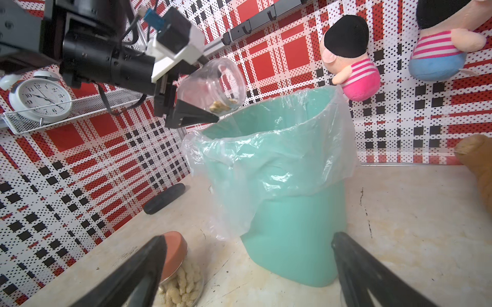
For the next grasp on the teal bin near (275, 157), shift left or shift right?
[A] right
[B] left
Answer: [A] right
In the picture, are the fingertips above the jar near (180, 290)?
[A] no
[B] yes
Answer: [B] yes
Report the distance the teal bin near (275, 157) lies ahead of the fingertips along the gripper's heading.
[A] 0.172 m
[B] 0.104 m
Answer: [B] 0.104 m
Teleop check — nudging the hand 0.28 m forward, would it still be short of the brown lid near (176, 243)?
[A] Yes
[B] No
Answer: [B] No
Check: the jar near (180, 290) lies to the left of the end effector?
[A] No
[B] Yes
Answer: [B] Yes
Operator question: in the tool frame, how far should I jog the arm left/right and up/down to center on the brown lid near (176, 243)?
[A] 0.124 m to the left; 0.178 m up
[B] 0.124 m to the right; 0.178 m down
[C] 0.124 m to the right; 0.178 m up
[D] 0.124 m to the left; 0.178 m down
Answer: [D] 0.124 m to the left; 0.178 m down
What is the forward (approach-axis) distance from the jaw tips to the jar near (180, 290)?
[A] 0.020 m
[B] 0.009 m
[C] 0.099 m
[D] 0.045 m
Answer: [C] 0.099 m
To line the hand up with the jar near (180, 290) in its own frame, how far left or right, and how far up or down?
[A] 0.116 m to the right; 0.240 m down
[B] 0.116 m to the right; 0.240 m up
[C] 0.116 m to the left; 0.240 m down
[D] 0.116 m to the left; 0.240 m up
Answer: [C] 0.116 m to the left; 0.240 m down
